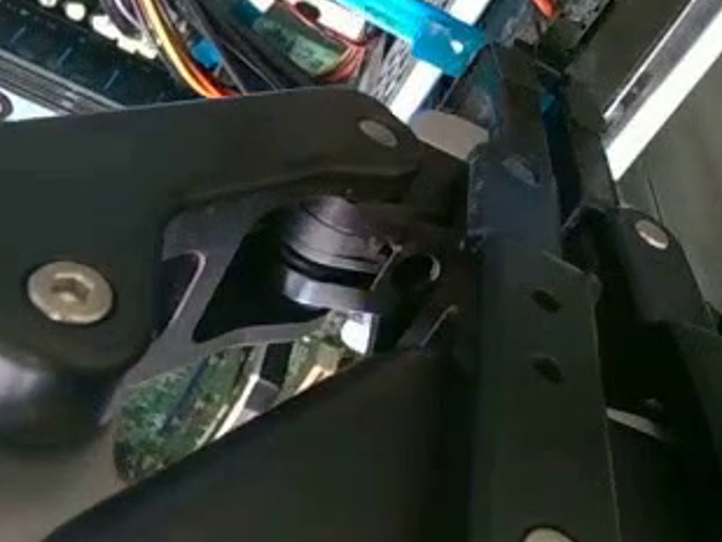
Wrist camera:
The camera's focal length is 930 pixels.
Which one is deeper in the image, the spot at (646, 185) or the spot at (482, 281)? Return JSON.
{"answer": "spot at (646, 185)"}
I need the actual distance from the spot at (349, 410) to the spot at (646, 185), not the on-screen one. In centimeters, please. Return JSON.
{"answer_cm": 23.2}
Tell me how far it is between the spot at (258, 442) and the spot at (650, 325). In centimeters, please. Return JSON.
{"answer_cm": 5.0}
Could you estimate how far the spot at (389, 445) is from the camera in centimeters? Return JSON.
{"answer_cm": 7.8}
Compare the depth of the spot at (643, 384) and the spot at (258, 442); which is closer to the camera? Return JSON.
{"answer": "spot at (258, 442)"}
How far does the spot at (349, 410) lie from the point of view of this shot in centimeters? Return JSON.
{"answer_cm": 8.0}
The spot at (650, 325) is how far from the camera in centimeters? Return JSON.
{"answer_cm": 10.3}
